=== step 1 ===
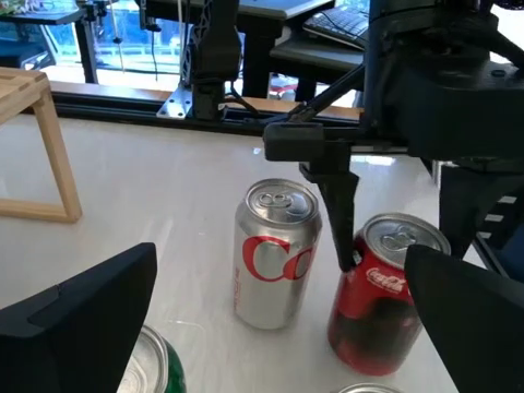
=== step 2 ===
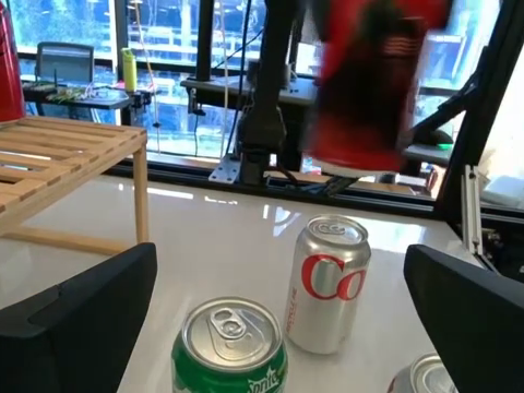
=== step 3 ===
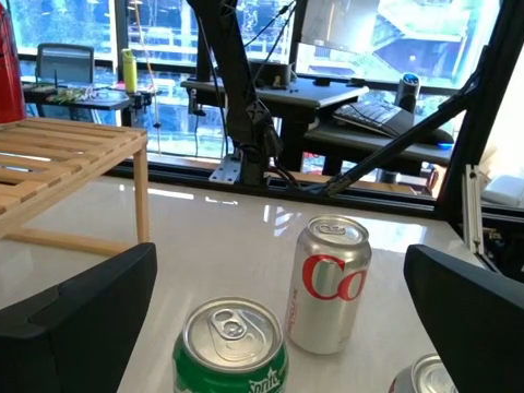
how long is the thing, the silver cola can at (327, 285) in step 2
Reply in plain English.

13.2 centimeters end to end.

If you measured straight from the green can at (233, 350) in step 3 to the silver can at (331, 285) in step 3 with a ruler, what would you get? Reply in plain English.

About 14.3 centimeters.

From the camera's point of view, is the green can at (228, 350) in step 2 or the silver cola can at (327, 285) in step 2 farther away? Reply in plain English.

The silver cola can.

